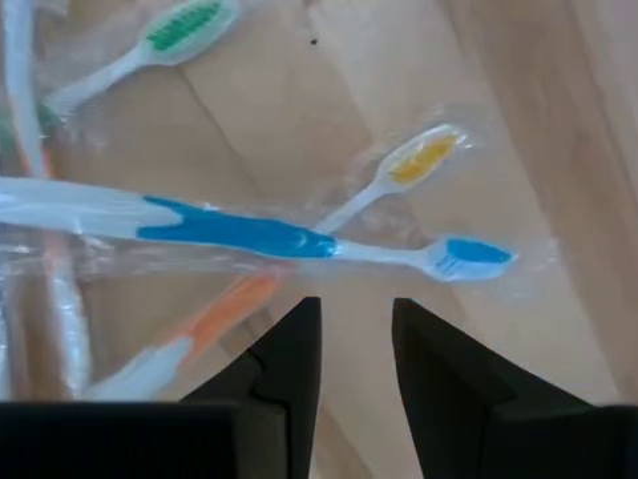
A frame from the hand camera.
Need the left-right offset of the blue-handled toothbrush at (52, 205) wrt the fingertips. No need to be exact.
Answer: 9 centimetres left
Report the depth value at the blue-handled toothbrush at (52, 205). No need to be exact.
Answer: 13 centimetres
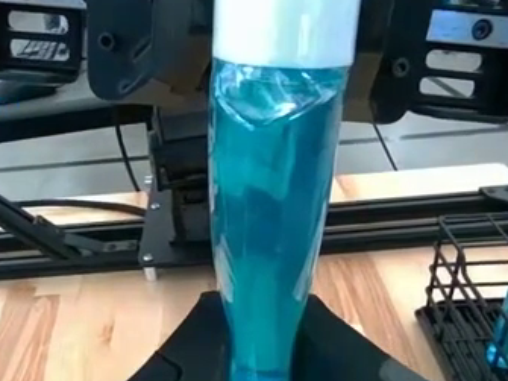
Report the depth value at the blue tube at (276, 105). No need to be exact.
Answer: 7 centimetres
